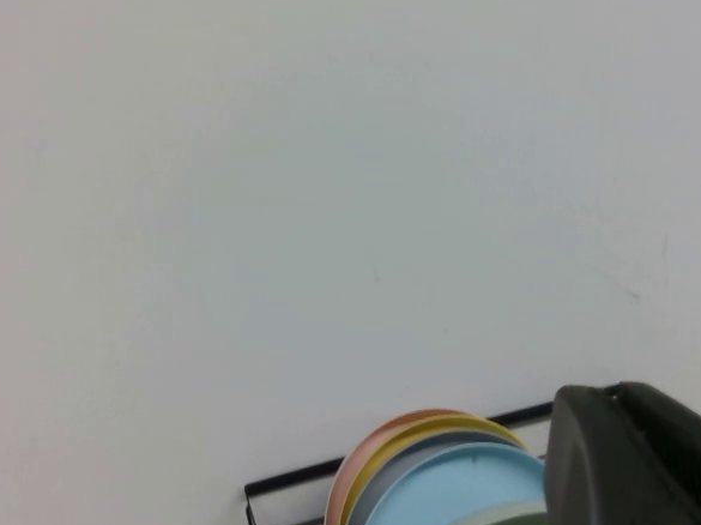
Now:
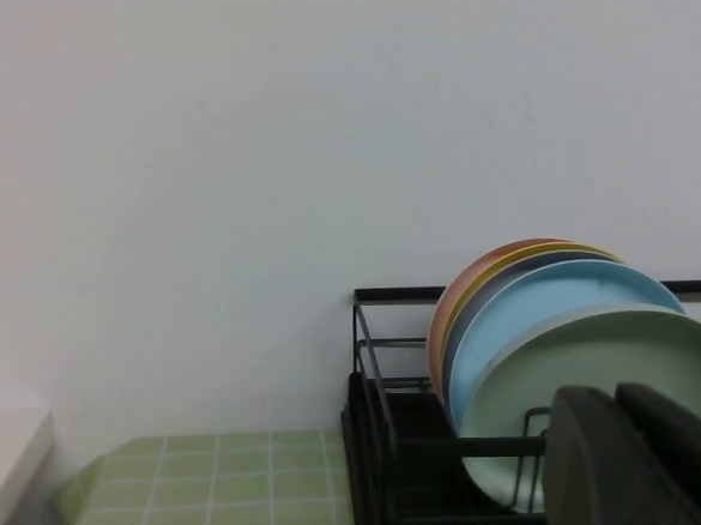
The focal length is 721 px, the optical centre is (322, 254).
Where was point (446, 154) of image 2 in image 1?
[311, 335]
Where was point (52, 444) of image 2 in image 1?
out of view
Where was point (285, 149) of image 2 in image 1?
[148, 361]
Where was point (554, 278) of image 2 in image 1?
[432, 463]
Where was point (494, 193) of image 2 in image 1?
[364, 363]
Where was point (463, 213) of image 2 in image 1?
[338, 388]
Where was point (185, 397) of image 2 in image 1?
out of view
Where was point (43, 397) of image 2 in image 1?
out of view
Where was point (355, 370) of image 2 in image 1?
out of view
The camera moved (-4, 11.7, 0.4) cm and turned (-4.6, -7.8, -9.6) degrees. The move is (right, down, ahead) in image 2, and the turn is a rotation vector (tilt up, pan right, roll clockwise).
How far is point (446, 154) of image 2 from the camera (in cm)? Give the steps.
Match in image 1: (311, 335)
Lens distortion: small
Without the rotation = (311, 335) rotated by (4.6, 7.8, 9.6) degrees = (400, 283)
Parallax in y = 283 - 154 = 129 px
Pixels from centre = 283 - 254 = 29 px
Depth = (focal length * move down - pixels from centre * move ahead) / parallax = (721 * 11.7 - 29 * 0.4) / 129 = (8435.7 - 11.6) / 129 = 8424.1 / 129 = 65.3 cm
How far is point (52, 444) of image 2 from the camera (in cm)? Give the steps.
Match in image 1: out of view, so can't triangulate
Depth: about 70.7 cm
